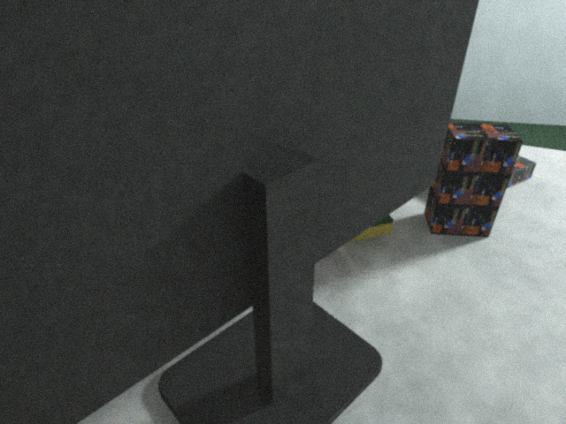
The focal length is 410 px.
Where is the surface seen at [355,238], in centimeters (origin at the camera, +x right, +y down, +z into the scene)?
(11.9, 4.4, 66.9)

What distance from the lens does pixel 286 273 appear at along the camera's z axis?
1.130ft

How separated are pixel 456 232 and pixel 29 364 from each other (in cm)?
62.3

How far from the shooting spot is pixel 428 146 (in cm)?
49.3

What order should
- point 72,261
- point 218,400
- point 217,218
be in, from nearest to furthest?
point 72,261
point 217,218
point 218,400

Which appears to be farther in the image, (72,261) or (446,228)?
(446,228)

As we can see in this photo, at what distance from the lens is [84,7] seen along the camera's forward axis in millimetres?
185

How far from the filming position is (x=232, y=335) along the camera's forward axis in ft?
1.662

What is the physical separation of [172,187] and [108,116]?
0.202ft

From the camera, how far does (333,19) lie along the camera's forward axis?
29.5 cm

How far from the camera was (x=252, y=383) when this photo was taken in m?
0.452

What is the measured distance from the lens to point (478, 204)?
0.646 metres

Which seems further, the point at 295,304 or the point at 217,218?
the point at 295,304

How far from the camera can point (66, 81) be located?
0.192 meters

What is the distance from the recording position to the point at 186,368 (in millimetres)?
468

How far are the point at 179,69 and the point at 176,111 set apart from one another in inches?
0.94

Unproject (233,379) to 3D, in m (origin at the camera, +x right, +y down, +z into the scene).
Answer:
(-0.055, 0.187, 0.457)

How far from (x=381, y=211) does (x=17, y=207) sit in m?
0.373

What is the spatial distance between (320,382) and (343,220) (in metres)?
0.184

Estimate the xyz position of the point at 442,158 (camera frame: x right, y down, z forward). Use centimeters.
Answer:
(25.2, -8.4, 64.4)

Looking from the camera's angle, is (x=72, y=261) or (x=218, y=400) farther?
(x=218, y=400)

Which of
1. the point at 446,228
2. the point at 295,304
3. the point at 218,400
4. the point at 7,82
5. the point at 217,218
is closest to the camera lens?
the point at 7,82

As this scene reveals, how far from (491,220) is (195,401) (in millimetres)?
520
